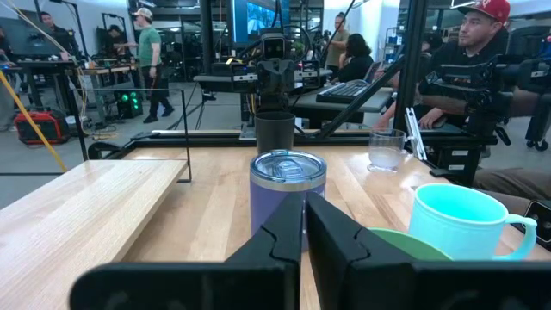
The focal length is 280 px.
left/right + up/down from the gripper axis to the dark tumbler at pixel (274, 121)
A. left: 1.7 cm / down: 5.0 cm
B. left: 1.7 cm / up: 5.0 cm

A.

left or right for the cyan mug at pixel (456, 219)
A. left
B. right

B.

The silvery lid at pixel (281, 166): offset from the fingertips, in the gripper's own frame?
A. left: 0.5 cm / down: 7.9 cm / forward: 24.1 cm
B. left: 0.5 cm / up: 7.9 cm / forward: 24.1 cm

A.

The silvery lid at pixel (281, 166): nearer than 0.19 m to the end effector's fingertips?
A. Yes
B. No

B.

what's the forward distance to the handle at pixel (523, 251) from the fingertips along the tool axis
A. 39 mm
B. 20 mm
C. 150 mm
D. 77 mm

C.

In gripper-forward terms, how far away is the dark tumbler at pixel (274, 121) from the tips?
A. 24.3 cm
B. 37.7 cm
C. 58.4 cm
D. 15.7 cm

B.

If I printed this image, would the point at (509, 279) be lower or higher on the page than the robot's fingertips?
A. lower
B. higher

A.

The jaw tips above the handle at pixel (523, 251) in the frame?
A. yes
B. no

A.

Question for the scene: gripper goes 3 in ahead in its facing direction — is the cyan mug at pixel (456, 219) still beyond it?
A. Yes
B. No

A.

